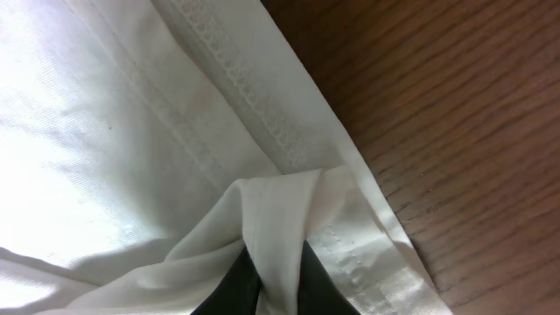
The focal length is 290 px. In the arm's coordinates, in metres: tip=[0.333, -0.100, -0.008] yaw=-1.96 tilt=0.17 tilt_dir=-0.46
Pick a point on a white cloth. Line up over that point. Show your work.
White cloth: pixel (162, 106)
Where the gripper would land: (276, 260)
Offset right in the picture: about -0.033 m
Offset up in the picture: about 0.051 m
Picture right, in the arm's axes = (cos(yaw), sin(yaw)) = (cos(-1.96), sin(-1.96)) = (-0.379, -0.925)
Picture up, in the arm's axes = (-sin(yaw), cos(yaw)) = (0.925, -0.379)
Move = offset right * picture right + offset up * picture up = -0.033 * (-0.379, -0.925) + 0.051 * (0.925, -0.379) = (0.060, 0.011) m
Target = tip + move = (0.333, -0.100) + (0.060, 0.011) = (0.393, -0.089) m
Length of the move = sqrt(0.060^2 + 0.011^2) = 0.061 m
Lined up before the move (within 0.02 m)? 0.061 >= 0.02, so no
